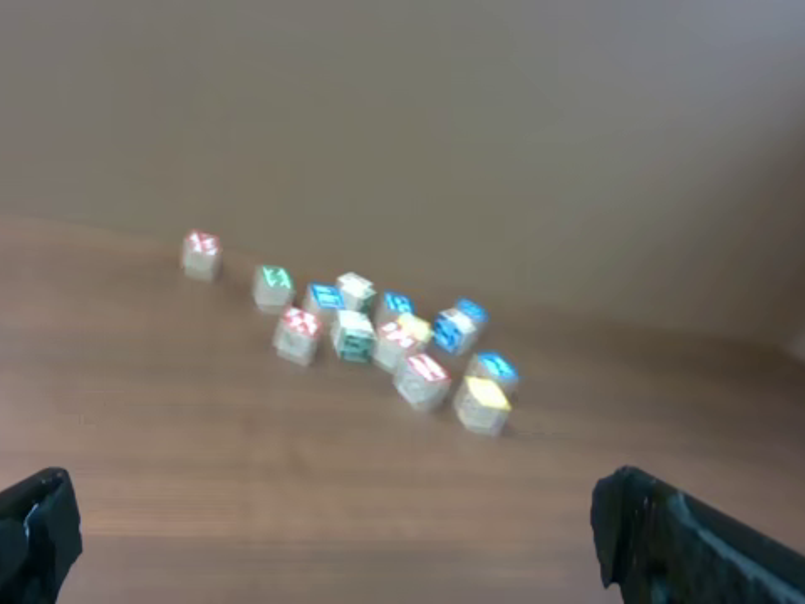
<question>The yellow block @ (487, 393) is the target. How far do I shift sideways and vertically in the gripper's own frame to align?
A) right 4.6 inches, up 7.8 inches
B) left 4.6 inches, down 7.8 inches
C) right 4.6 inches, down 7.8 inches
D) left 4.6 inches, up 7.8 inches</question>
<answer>C</answer>
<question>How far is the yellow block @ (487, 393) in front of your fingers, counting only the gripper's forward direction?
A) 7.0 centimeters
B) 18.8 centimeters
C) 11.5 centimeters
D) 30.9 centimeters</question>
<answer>D</answer>
